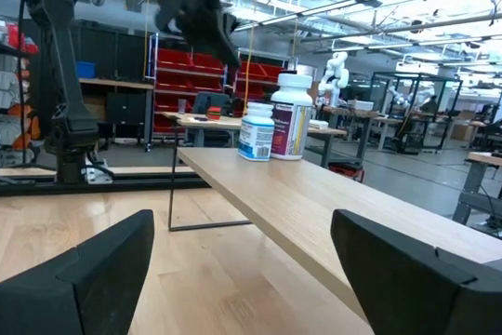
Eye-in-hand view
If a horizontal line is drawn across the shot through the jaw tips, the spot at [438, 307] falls below it.
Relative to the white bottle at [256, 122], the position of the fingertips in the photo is lower.
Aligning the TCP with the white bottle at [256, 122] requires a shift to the right.
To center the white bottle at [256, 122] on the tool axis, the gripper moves 51 mm to the right and 35 mm down.
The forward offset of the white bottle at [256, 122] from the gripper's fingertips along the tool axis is 333 mm.
